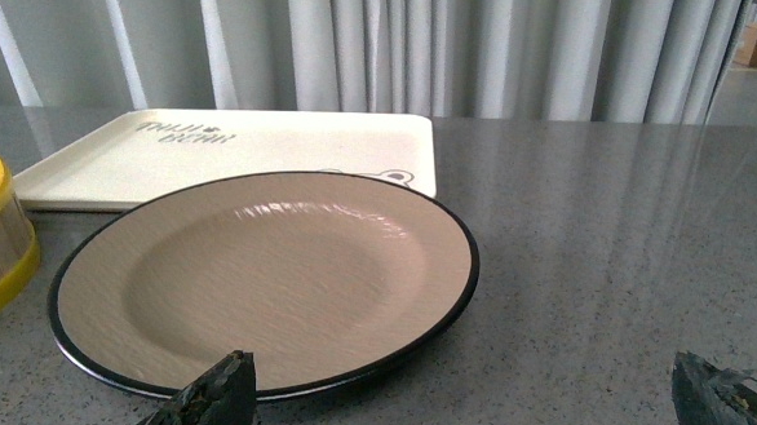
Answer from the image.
- the yellow-rimmed wooden steamer basket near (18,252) sideways correction: Left: 267 mm.
- the plate near (326,274) sideways correction: Left: 62 mm.
- gripper advance to level with the plate near (326,274): 197 mm.
- depth at the yellow-rimmed wooden steamer basket: 335 mm.
